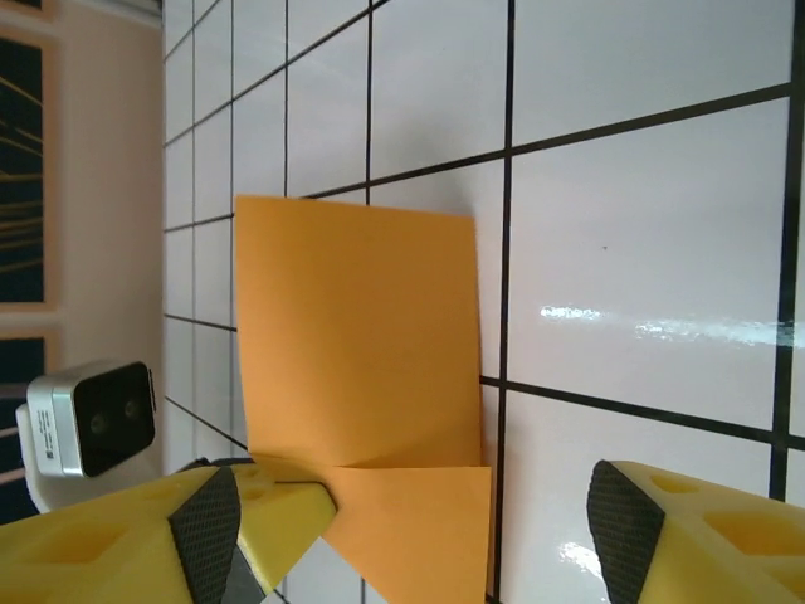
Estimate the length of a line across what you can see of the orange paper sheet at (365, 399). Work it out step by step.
True span ≈ 10.2 cm
Edges: (246, 407), (478, 392)
Span in the image = sqrt((478 - 246)^2 + (407 - 392)^2) = 232 px
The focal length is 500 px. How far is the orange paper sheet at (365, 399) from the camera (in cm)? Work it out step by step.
Depth = focal length * true span / span in the image = 500 * 10.2 / 232 = 22.0 cm
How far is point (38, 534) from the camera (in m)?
0.067
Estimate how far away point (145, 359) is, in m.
0.678
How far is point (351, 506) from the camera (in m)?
0.203
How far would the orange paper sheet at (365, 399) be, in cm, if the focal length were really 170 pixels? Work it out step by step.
Depth = focal length * true span / span in the image = 170 * 10.2 / 232 = 7.5 cm
